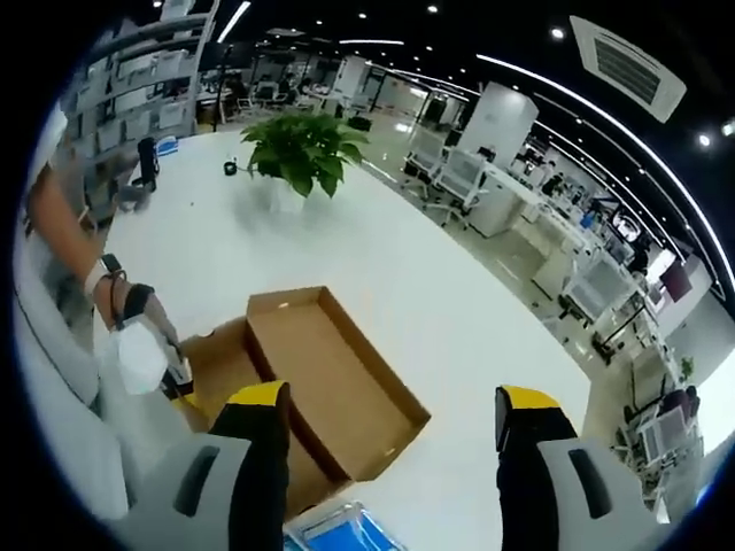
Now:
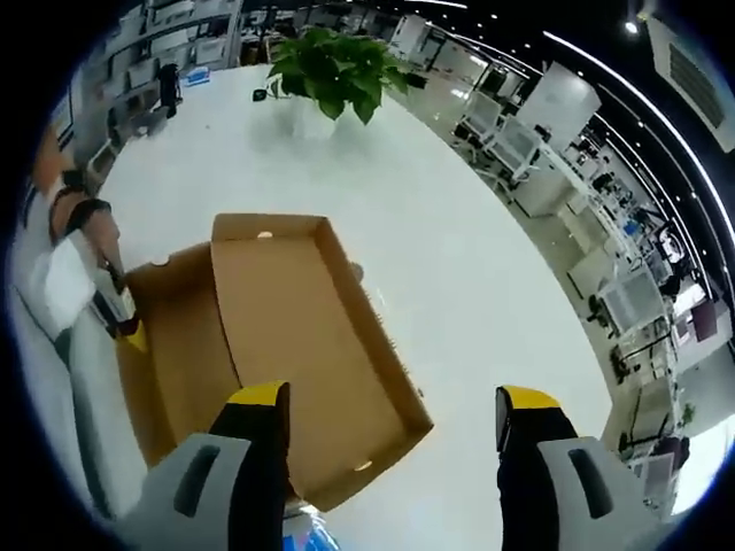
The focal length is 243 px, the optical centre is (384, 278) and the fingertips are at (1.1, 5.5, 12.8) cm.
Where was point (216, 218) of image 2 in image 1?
[250, 299]
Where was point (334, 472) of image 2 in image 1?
[372, 457]
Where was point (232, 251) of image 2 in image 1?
[265, 321]
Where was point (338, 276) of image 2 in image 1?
[343, 328]
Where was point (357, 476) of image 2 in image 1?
[385, 459]
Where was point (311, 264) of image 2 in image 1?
[322, 322]
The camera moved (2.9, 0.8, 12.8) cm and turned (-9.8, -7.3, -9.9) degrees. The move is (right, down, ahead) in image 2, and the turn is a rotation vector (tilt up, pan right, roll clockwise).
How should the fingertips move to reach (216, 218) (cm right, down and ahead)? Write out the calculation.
Same point in image 1: (250, 299)
Lens distortion: too large to triangulate
Depth by eye ≈ 21.0 cm
Right of the camera ≈ -18.1 cm
Down from the camera ≈ -6.5 cm
Offset = (right, down, depth) − fingertips = (-18.1, -6.5, 21.0) − (1.1, 5.5, 12.8) = (-19.2, -12.0, 8.2) cm
Between the fingers? no
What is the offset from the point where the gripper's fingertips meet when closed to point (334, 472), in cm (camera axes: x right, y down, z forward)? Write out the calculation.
Same point in image 1: (372, 457)
Lens distortion: noticeable, but triangulation still works here
Without the rotation = (372, 457) rotated by (9.8, 7.3, 9.9) degrees = (378, 397)
Parallax in y = 397 − 472 = -75 px
Pixels from centre = 397 − 278 = 119 px
Depth = (focal length × move down − pixels from centre × move ahead) ÷ parallax = (243 × 0.8 − 119 × 12.8) ÷ (-75) = (194.4 − 1523.2) ÷ (-75) = -1328.8 ÷ (-75) = 17.7 cm
Right of the camera ≈ -4.8 cm
Down from the camera ≈ 19.0 cm
Offset = (right, down, depth) − fingertips = (-4.8, 19.0, 17.7) − (1.1, 5.5, 12.8) = (-5.9, 13.5, 4.9) cm
Between the fingers? no
